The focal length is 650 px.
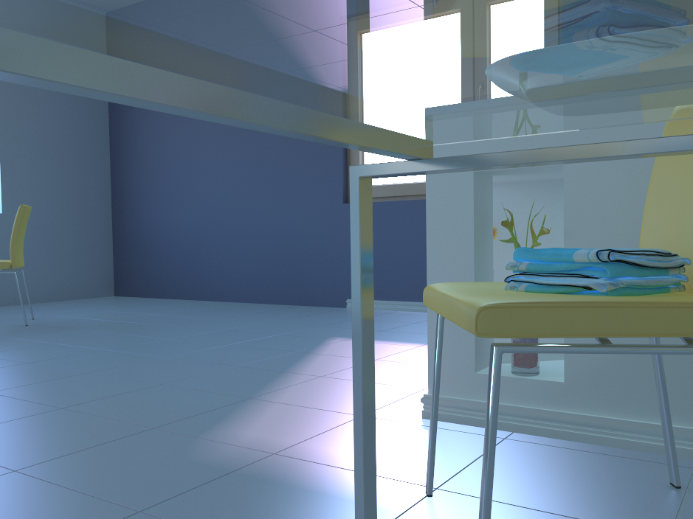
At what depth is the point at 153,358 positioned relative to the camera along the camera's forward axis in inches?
103

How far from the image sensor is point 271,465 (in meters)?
1.34

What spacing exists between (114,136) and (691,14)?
5.93 meters

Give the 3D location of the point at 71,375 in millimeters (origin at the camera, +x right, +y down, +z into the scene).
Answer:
(-966, 409, 2310)

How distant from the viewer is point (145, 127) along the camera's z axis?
5.55m

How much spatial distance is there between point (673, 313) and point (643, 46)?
1.58ft

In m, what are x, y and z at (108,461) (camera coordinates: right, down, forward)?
(-0.50, 0.43, 1.39)

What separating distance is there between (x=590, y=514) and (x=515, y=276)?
43cm

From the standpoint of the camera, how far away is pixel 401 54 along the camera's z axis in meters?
0.43

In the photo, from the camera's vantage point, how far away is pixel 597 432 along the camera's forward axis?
1428mm

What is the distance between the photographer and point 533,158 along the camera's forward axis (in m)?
0.70

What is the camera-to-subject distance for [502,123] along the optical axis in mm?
686

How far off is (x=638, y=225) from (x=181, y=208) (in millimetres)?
4425

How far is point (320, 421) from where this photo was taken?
5.45ft

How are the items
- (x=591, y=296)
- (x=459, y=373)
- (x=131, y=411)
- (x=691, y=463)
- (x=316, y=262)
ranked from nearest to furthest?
(x=591, y=296)
(x=691, y=463)
(x=459, y=373)
(x=131, y=411)
(x=316, y=262)

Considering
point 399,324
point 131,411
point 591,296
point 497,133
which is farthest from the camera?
point 399,324

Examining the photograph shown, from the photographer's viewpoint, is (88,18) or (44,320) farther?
(44,320)

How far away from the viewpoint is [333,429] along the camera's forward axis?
1588 millimetres

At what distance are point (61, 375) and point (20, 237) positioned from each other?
1.84 meters

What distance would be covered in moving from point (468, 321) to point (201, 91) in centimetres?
46

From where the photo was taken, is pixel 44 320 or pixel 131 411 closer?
pixel 131 411

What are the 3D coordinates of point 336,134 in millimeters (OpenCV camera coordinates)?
(-10, -120, 630)

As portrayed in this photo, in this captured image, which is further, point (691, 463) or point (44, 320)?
point (44, 320)
